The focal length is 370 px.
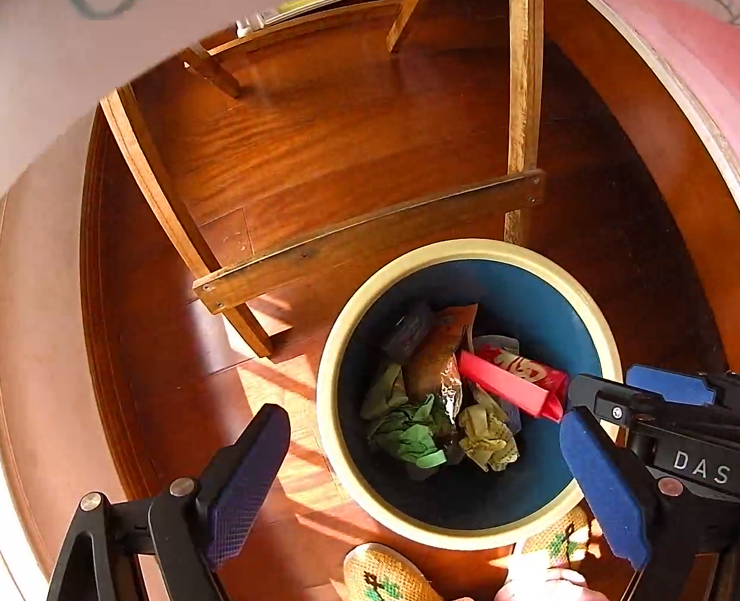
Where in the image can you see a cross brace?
(367, 239)

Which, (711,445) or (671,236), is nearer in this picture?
(711,445)

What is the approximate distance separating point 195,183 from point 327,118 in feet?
0.951

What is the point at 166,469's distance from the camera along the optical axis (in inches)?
20.00

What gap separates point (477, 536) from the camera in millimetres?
229

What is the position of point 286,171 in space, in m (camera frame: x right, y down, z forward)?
(-0.158, -0.237, 0.646)

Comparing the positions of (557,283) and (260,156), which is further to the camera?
(260,156)

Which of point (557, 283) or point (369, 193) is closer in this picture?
point (557, 283)

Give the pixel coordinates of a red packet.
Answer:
[507, 376]

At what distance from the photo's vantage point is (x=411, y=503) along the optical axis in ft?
0.892

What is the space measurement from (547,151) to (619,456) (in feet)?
2.207

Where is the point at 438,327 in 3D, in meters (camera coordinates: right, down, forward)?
(0.065, 0.026, 0.350)

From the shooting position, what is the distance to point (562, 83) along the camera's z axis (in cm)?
64.9

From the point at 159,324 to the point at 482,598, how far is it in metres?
0.701

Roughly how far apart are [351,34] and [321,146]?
0.369 m

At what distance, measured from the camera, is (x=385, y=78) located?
0.693 m

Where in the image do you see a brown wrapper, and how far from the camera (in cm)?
[437,358], 33.5 cm

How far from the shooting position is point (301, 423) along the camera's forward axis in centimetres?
52.1

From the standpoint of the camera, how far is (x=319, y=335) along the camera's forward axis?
551mm

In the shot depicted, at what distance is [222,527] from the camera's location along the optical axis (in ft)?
0.234
